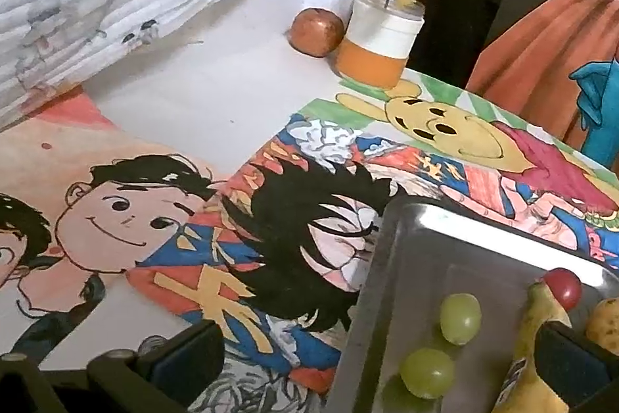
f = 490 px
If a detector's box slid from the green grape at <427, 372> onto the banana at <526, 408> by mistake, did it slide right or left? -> Right.
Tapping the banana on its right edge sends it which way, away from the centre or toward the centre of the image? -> Toward the centre.
